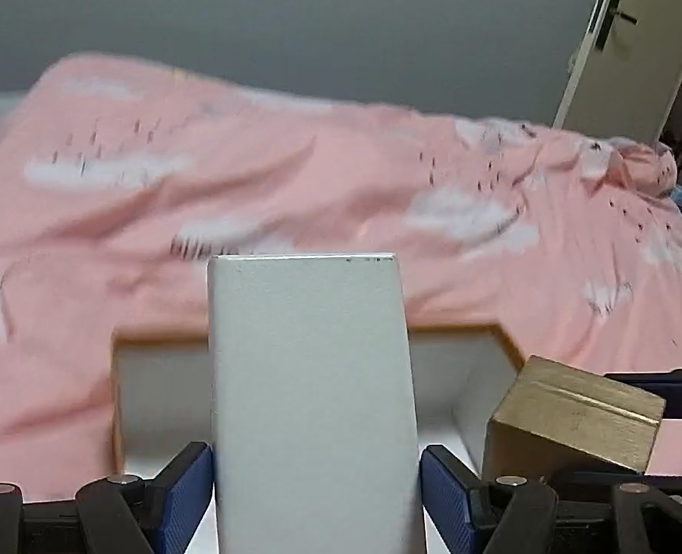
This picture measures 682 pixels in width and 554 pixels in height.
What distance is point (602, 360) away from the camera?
0.586m

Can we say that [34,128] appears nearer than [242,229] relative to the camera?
No

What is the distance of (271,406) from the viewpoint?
138mm

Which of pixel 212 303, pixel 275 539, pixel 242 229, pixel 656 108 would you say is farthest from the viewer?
pixel 656 108

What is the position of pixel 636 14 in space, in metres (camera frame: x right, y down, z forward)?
(1.134, -1.026, 1.788)

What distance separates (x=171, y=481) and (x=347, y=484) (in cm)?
4.7

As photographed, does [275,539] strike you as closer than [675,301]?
Yes

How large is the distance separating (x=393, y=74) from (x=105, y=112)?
4.370 ft

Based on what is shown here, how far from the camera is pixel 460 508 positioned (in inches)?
4.05

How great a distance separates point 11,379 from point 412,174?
0.595 m

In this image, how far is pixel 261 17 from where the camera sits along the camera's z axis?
177.3 centimetres

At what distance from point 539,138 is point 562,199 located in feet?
0.895

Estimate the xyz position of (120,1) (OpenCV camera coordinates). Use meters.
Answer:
(-0.722, -0.932, 1.627)

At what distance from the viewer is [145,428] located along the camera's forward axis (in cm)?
37.9

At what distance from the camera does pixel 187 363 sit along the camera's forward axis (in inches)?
13.94

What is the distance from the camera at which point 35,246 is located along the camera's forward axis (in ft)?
1.584

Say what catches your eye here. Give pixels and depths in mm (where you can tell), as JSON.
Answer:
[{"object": "open orange box", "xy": [460, 357], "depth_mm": 439}, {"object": "tall white box", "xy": [316, 421], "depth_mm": 138}, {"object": "pink cloud-print cover", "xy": [55, 239], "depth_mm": 503}, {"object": "gold box", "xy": [574, 425]}]

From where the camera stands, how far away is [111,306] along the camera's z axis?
464 millimetres
